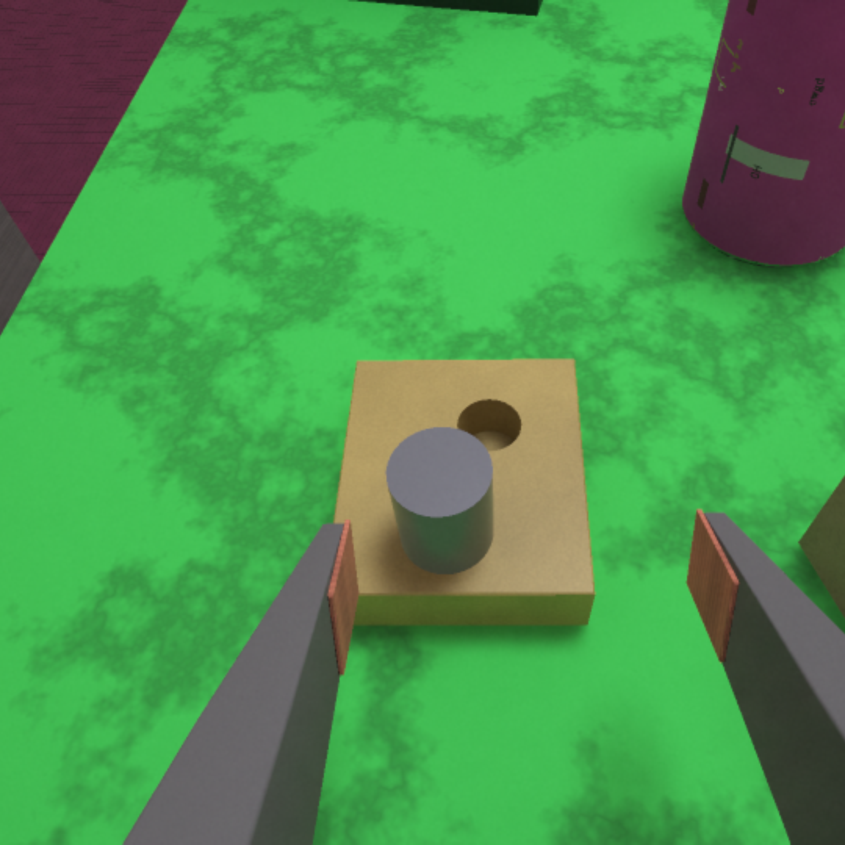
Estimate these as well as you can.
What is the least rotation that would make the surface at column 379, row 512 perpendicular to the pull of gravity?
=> 0°
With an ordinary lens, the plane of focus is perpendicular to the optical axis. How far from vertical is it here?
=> 53°
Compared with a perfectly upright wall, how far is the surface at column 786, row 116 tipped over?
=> 0°
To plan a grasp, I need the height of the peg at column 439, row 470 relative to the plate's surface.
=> 3 cm
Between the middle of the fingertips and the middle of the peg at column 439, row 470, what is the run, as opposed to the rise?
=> 3 cm
